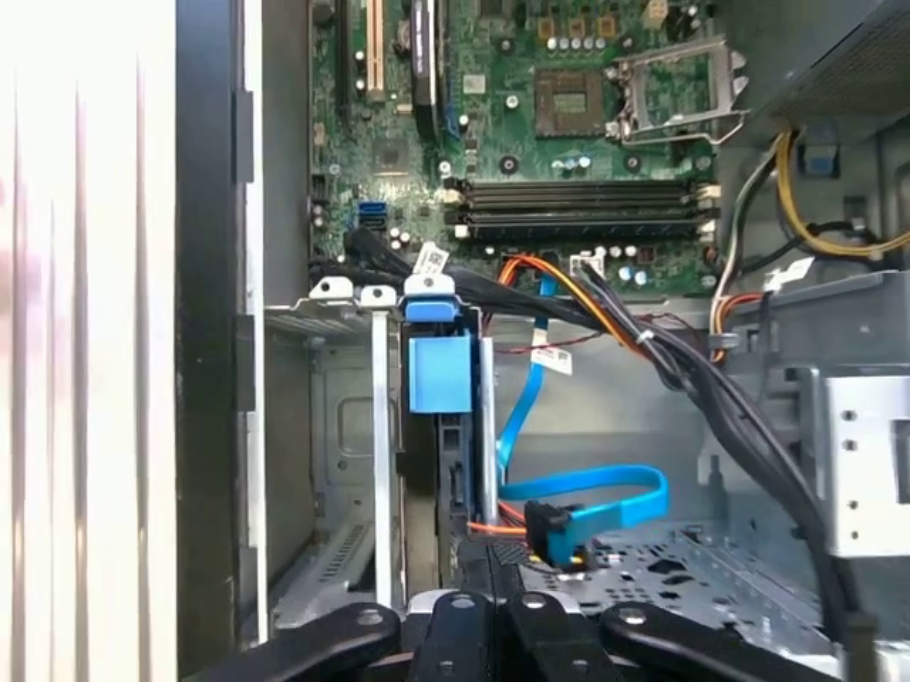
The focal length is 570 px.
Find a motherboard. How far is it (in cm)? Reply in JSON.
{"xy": [488, 128], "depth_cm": 34.2}
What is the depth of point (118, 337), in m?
0.357
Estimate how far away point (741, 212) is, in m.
0.338
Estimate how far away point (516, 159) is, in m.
0.340
